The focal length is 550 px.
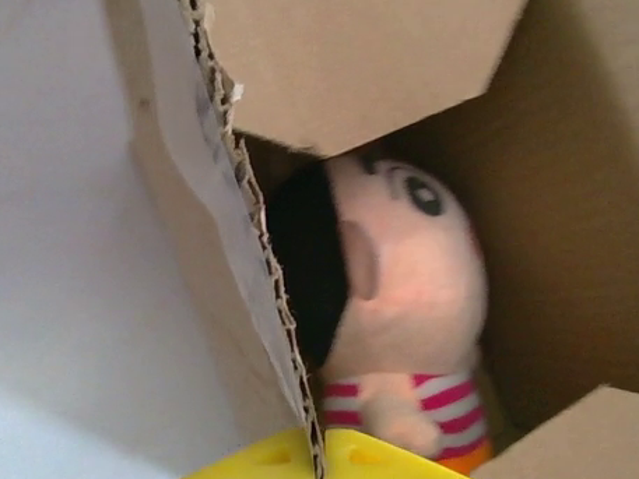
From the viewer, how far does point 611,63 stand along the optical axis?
170 millimetres

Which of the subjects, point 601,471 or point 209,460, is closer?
point 601,471

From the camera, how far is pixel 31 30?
280 millimetres

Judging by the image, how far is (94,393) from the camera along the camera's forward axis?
0.26m

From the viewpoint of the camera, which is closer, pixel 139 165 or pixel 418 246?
pixel 418 246

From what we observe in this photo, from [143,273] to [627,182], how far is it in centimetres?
21.6

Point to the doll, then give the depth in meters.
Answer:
(411, 282), 0.196 meters

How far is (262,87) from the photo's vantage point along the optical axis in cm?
14.3

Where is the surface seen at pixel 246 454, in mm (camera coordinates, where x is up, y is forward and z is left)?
(-32, 80, 11)

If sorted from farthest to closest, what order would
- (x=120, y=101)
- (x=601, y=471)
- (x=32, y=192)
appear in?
1. (x=120, y=101)
2. (x=32, y=192)
3. (x=601, y=471)

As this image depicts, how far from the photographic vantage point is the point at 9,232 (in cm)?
25.9

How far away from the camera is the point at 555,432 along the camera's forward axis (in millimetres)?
153

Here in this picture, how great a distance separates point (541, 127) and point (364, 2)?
0.08m

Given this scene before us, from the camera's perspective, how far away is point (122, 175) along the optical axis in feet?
0.93

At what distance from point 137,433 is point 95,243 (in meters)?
0.10

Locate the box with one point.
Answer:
(607, 199)

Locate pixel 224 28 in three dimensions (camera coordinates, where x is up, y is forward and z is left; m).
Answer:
(0.054, 0.143, 0.025)

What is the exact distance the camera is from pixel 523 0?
0.587 ft

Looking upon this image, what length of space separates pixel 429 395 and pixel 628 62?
12.7 cm
